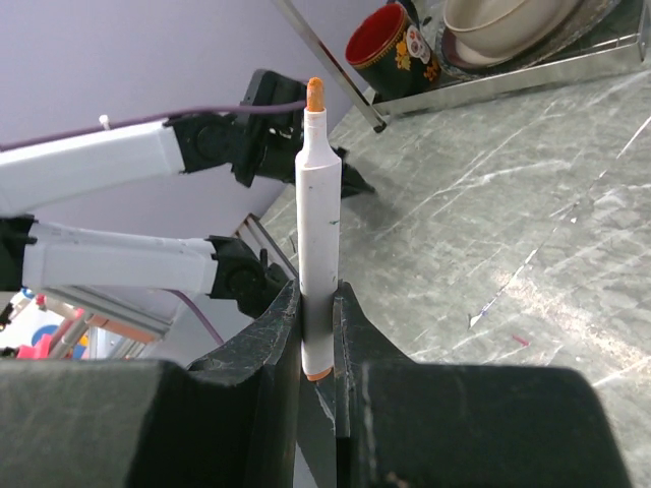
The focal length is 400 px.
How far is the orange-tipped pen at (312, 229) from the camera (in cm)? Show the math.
Actual size ≈ 1.2 cm
Endpoints: (297, 229), (339, 229)
Size in the image = 339 - 297 = 42 px
Depth = focal length * actual size / size in the image = 400 * 1.2 / 42 = 11.4 cm
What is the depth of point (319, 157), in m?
0.106
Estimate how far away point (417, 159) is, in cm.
58.6
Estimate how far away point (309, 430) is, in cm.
46.4
